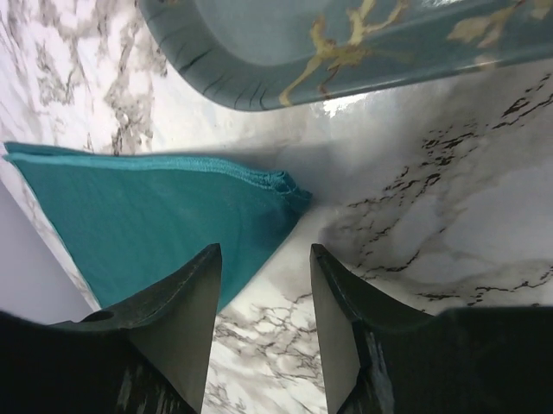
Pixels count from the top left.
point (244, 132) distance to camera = 14.7cm.
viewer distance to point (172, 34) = 12.1cm.
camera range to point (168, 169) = 19.7cm.
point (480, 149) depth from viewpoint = 9.2cm.
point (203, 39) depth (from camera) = 12.4cm.
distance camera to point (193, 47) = 12.3cm.
